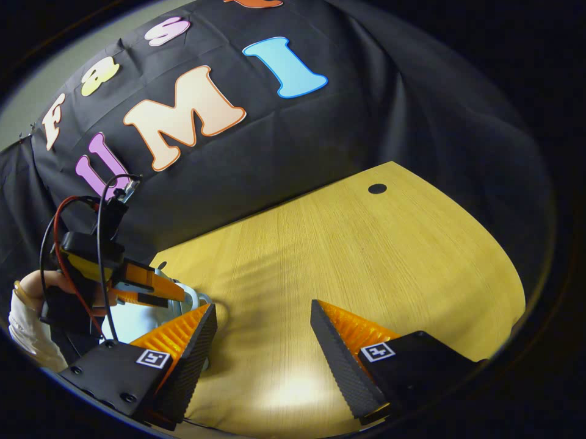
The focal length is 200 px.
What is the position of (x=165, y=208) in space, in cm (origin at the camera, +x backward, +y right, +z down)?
(-64.8, -49.0, -5.5)

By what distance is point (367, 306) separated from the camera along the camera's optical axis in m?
0.29

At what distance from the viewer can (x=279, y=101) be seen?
1.710ft

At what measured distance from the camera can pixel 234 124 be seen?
53.3 centimetres

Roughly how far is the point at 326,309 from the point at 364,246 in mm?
314

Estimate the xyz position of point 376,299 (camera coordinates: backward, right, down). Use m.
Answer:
(-0.297, 0.151, 0.152)

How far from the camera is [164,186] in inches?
23.23

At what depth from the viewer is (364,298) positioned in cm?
30.8

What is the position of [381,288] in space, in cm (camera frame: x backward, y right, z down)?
(-31.1, 16.5, 13.6)

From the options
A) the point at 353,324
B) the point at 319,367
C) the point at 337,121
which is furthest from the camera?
the point at 337,121

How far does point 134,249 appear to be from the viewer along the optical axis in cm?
75.3

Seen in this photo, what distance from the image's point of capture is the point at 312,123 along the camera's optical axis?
571 mm

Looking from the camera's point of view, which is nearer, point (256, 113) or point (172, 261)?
point (256, 113)

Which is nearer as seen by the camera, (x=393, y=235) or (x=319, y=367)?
(x=319, y=367)

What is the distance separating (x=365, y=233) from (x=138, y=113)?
0.84m

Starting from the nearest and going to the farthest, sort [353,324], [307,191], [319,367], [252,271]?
1. [353,324]
2. [319,367]
3. [252,271]
4. [307,191]

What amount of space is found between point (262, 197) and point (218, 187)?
161 mm

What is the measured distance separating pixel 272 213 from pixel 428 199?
506 millimetres

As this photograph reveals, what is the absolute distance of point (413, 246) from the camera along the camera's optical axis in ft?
1.16

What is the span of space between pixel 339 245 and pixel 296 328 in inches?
9.09

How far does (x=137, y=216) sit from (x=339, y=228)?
0.78m

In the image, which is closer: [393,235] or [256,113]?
[393,235]

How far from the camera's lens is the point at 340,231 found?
48.4cm
